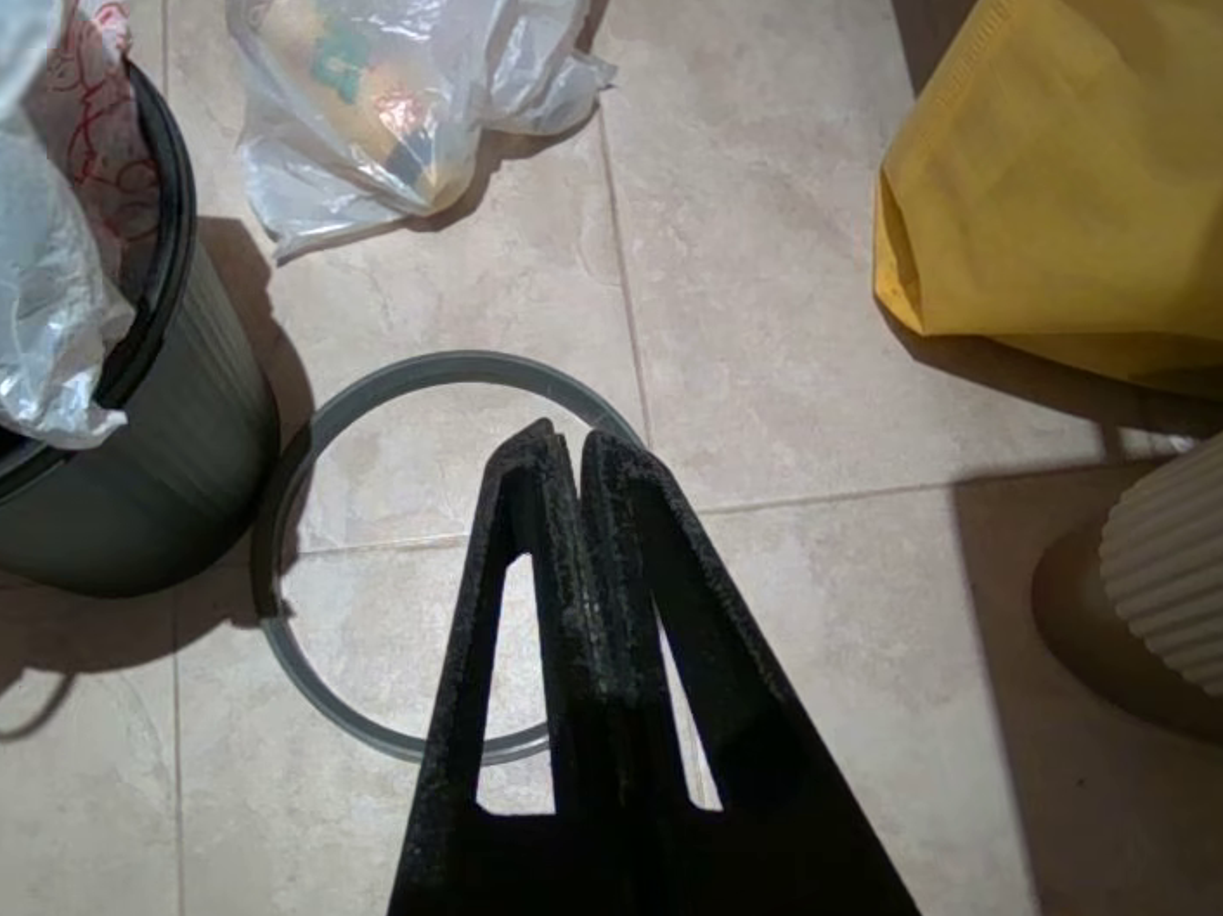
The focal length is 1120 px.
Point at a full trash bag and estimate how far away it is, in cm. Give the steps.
Pixel: (385, 40)
Edge pixels: (243, 70), (610, 70)
Apparent span = 610 - 243 = 367 px
Real span: about 23.7 cm
Distance from the camera = focal length * real span / apparent span = 1120 * 23.7 / 367 = 72.3 cm
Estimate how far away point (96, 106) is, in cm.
44.3
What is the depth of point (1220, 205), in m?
0.502
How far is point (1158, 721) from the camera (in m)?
0.618
